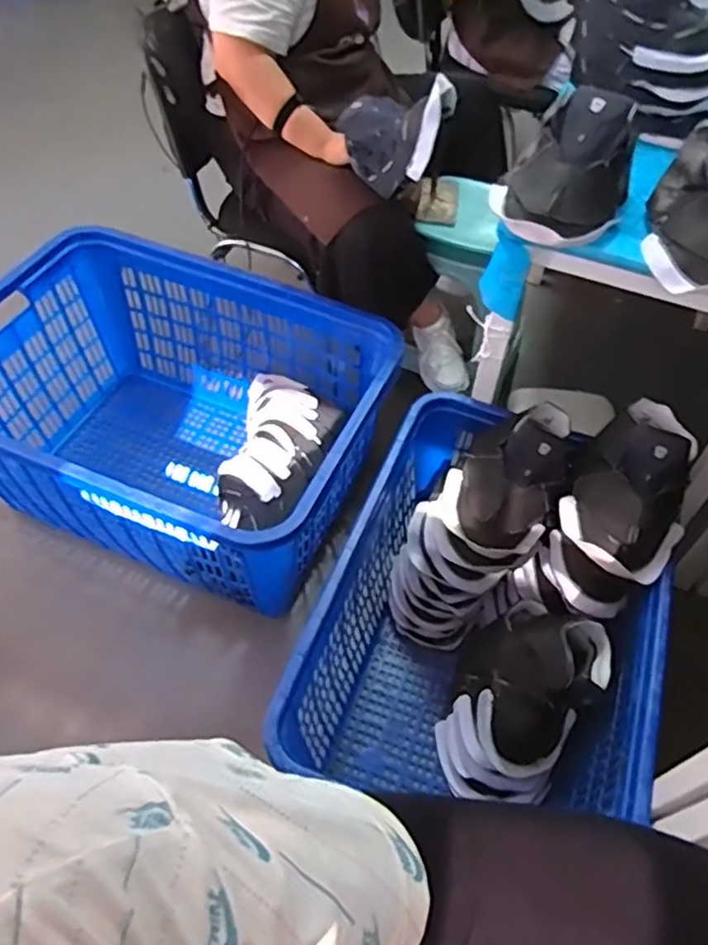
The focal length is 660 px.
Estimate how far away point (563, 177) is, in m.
0.86
